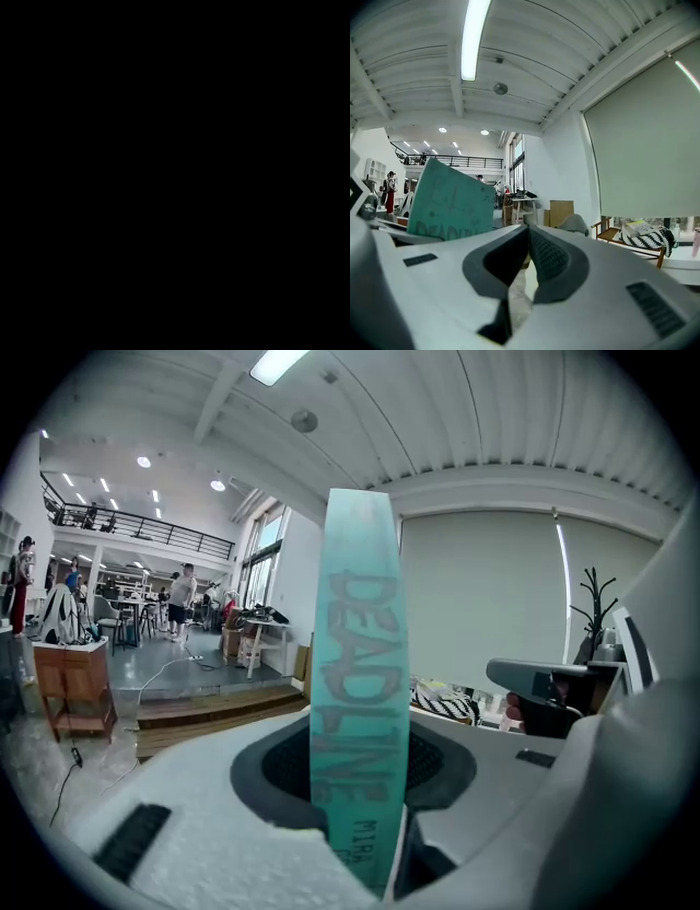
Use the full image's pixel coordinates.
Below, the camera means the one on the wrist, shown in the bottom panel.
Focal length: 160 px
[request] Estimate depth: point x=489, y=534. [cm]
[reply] 119.8 centimeters
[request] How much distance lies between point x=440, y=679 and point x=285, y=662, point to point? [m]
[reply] 1.976 meters
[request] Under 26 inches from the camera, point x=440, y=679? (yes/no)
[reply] no
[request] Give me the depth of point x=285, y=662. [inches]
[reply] 87.3 inches
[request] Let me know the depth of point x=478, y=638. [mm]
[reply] 1264 millimeters
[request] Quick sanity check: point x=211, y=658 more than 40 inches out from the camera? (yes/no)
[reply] yes
